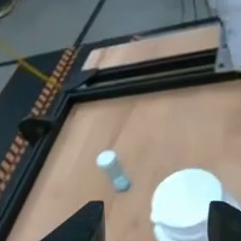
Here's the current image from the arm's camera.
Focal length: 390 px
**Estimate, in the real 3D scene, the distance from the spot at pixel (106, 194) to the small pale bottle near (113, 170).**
About 5.1 centimeters, straight-line.

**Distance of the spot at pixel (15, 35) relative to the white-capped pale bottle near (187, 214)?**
About 383.4 centimeters.

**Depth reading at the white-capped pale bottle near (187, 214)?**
19.4 centimeters.

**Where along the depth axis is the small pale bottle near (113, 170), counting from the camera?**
It's 51.9 centimeters away.

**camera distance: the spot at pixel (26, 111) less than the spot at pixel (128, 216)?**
no

